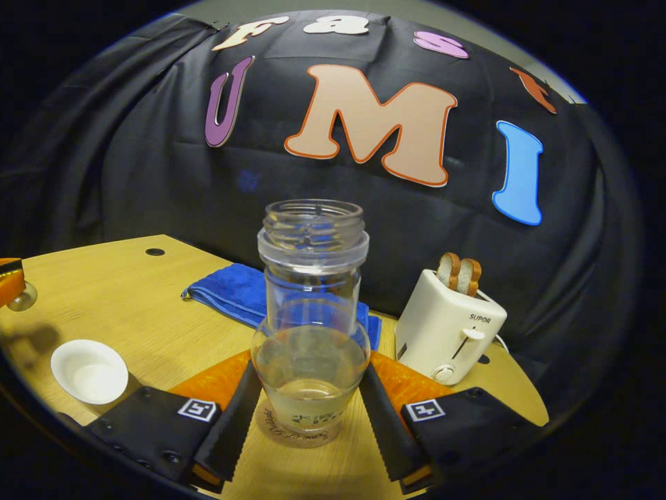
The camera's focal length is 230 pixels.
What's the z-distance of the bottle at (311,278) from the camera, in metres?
0.08 metres.
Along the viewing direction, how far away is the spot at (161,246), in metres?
0.56 metres.
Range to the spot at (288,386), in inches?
4 inches.
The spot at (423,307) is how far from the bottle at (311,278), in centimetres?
29 centimetres.
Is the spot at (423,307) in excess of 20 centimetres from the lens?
Yes.
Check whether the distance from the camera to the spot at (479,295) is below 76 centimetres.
Yes.
